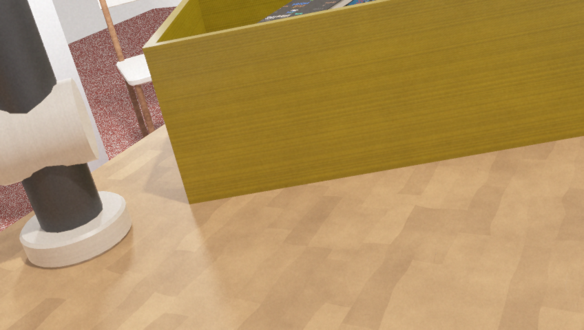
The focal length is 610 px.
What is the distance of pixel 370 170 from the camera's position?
806mm

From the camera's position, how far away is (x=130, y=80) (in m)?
2.465

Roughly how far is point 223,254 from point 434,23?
369 millimetres

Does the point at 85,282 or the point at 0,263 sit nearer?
the point at 85,282

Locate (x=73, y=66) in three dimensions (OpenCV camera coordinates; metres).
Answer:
(-0.895, -0.404, 2.484)

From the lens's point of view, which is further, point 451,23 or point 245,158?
point 245,158

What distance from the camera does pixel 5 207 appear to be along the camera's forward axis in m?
2.693

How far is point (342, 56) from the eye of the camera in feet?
2.424

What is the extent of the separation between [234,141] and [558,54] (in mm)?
415

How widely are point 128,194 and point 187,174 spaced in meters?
0.136

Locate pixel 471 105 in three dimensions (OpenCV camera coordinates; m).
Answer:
(0.227, -0.075, 0.768)

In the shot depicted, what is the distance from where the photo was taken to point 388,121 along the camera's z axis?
2.546 feet

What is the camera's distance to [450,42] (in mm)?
733

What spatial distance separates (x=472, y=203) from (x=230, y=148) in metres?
0.310

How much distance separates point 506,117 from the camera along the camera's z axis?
776mm

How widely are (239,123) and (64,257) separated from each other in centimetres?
26.7

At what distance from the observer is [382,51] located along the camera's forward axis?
73.7 cm

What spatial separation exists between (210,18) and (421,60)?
49.1 centimetres

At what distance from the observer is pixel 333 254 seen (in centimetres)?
65.4

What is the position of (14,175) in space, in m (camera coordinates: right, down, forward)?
(-0.321, 0.012, 0.702)

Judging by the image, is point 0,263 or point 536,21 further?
point 0,263
